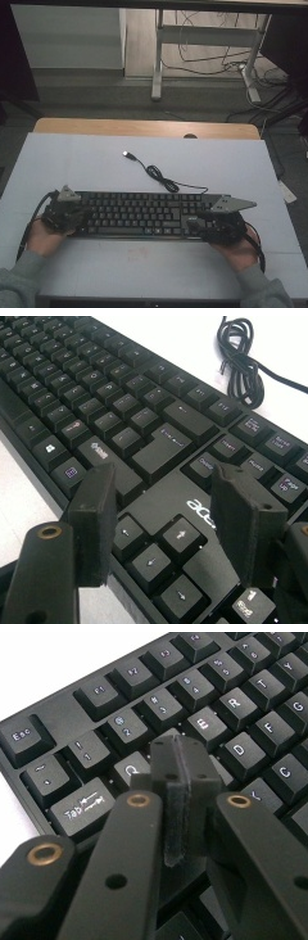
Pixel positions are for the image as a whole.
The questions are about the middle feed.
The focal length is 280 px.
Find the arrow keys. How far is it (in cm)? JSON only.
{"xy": [166, 541], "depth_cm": 13.1}
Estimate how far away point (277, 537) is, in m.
0.071
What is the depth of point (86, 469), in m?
0.163
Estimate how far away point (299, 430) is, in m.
0.190
